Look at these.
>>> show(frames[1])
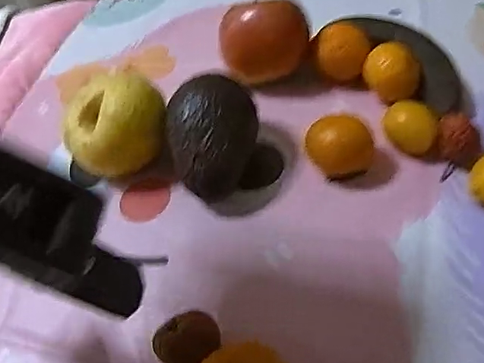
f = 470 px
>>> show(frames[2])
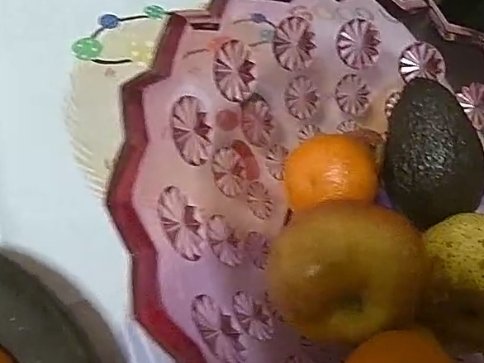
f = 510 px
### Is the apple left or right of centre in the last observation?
right

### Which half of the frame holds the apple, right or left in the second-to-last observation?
left

